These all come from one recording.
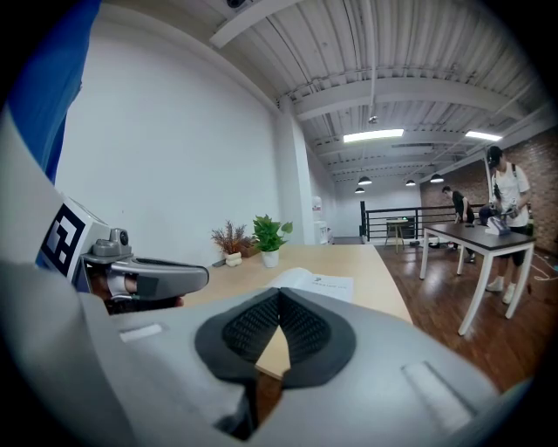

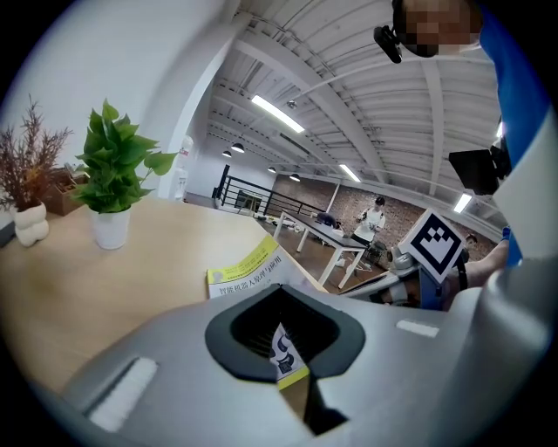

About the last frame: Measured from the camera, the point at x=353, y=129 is 2.0 m away.
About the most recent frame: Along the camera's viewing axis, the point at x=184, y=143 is 1.4 m out.
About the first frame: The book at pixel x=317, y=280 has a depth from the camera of 0.5 m.
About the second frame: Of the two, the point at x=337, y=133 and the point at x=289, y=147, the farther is the point at x=289, y=147.
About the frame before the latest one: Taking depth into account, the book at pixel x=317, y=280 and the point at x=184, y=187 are 0.9 m apart.
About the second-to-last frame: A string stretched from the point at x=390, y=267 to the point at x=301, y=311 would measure 2.7 m.
